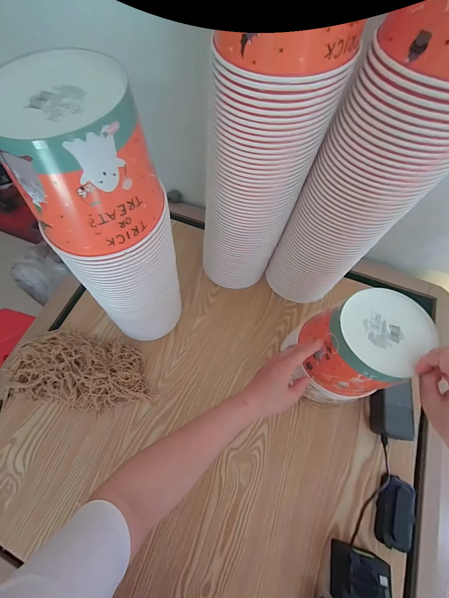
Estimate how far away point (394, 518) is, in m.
0.45
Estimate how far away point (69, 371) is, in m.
0.53
